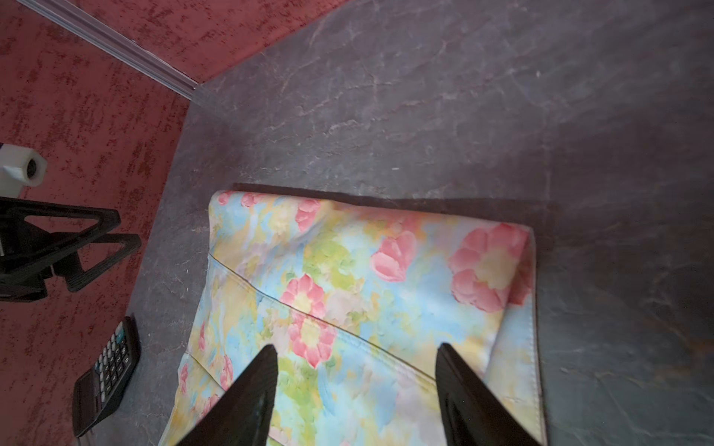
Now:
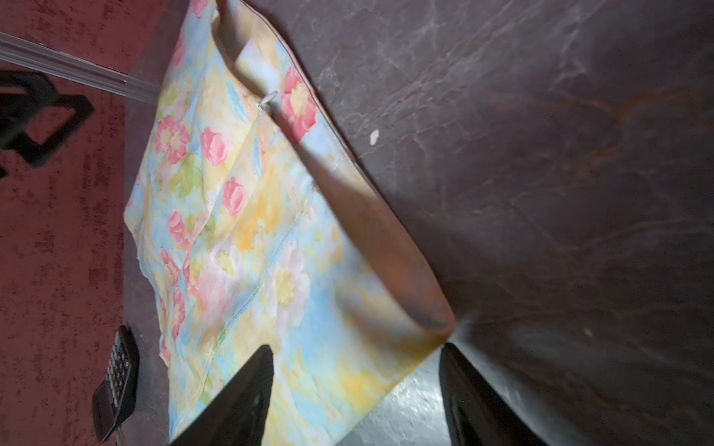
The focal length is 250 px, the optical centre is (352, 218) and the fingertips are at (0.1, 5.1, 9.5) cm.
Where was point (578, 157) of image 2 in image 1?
[658, 364]
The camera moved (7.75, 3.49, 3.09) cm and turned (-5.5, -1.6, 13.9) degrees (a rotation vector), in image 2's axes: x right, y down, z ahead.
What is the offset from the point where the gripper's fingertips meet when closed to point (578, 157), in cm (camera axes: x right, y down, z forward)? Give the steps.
Match in image 1: (658, 364)
Lens distortion: small
With the camera's turn undone = (658, 364) rotated by (5.5, 1.6, -13.9) degrees = (688, 261)
Parallax in x = 688 - 578 = 110 px
Pixels from centre = 688 - 352 = 336 px
Depth = (focal length · move right - pixels from centre · move ahead) / parallax = (250 · 7.75 - 336 · 3.09) / 110 = (1937.5 - 1038.24) / 110 = 899.26 / 110 = 8.2 cm
Right of the camera = (x - centre x) · depth / focal length = (578 - 352) · 8.2 / 250 = 7.4 cm
Down from the camera = (y - centre y) · depth / focal length = (157 - 218) · 8.2 / 250 = -2.0 cm
From the fingertips = (right, down, depth) - fingertips = (7.4, -2.0, 8.2) - (0.1, 5.1, 9.5) = (7.3, -7.1, -1.3) cm
If I closed now, would that point be between the fingertips? no
